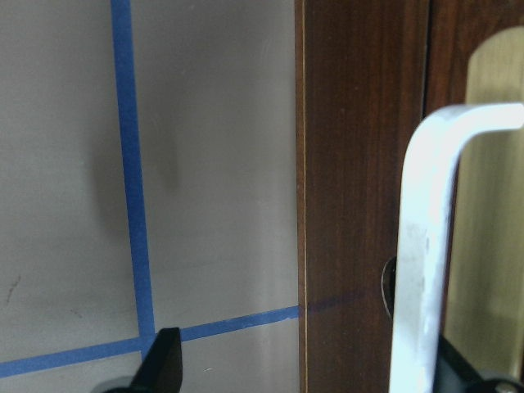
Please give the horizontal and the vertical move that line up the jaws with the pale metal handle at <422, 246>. 3.5 cm right and 4.8 cm up
